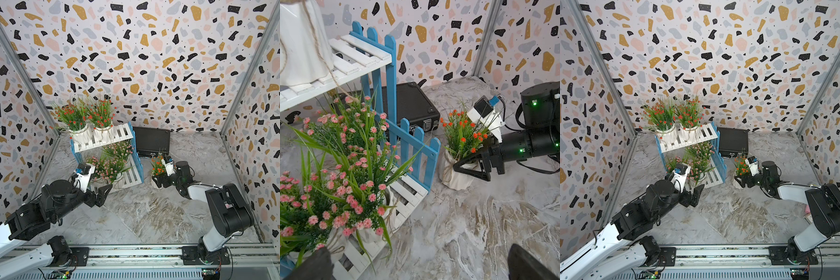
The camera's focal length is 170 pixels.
- the orange-red plant at (461, 135) side relative to gripper (left/right): right
- gripper advance to level with the orange-red plant at (461, 135) (cm): 28.0
